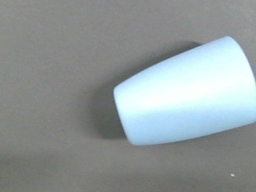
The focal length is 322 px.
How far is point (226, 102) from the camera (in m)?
0.24
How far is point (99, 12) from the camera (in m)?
0.28
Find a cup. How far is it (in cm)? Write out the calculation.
Location: (188, 93)
Endpoints: (120, 118), (253, 74)
Apparent span = √((253 - 120)² + (118 - 74)²) = 140 px
True span ≈ 10.5 cm
Distance = focal length × true span / apparent span = 322 × 10.5 / 140 = 24.1 cm
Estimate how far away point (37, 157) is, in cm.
30.1
